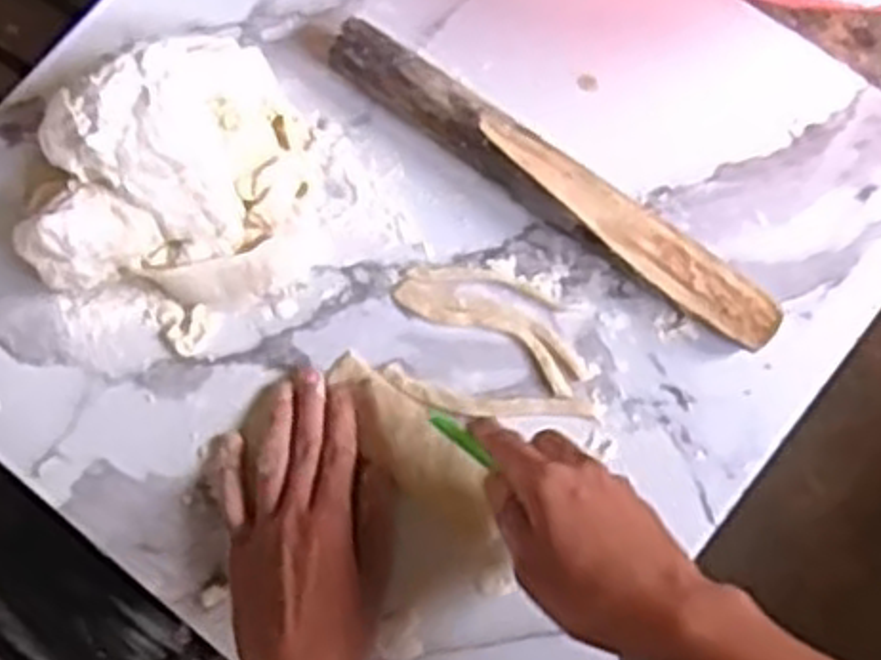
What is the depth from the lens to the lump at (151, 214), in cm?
67.7
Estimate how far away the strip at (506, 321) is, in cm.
68.8
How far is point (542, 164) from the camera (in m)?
0.677
